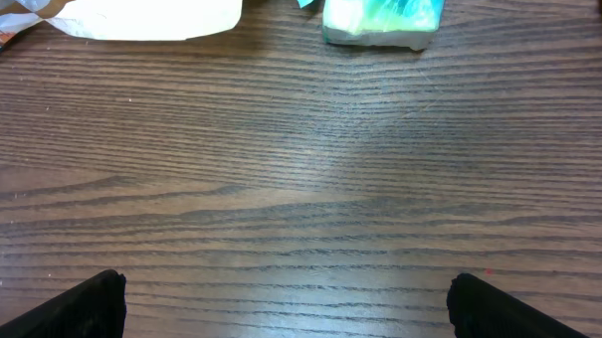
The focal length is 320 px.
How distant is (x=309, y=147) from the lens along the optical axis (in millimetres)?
174

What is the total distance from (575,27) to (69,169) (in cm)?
28.6

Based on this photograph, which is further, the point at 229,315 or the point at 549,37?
the point at 229,315

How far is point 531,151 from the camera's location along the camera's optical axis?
15.5cm

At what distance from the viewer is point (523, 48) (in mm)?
153

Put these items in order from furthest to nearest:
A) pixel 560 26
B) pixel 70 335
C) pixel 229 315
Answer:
pixel 229 315
pixel 560 26
pixel 70 335

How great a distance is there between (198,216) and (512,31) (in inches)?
7.43

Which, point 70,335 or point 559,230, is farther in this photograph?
point 559,230

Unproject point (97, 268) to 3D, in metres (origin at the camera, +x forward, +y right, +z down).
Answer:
(0.203, -0.131, 0.064)

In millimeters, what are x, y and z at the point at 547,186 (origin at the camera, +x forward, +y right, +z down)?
(155, 118, 8)

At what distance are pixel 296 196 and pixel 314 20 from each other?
94 mm

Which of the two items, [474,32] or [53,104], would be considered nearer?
[474,32]

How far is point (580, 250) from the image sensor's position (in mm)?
154

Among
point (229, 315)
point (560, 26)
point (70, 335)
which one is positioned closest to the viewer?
point (70, 335)

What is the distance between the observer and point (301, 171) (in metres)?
0.18

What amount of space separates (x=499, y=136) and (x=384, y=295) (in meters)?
0.10

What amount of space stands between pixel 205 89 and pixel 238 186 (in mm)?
58

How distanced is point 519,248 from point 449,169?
0.168 ft

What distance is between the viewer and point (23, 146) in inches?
8.14

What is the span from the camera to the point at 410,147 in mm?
165

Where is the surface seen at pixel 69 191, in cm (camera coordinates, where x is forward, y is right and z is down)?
(20.3, -14.9, 1.4)

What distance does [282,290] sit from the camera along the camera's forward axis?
18.2 centimetres

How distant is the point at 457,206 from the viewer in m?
0.16
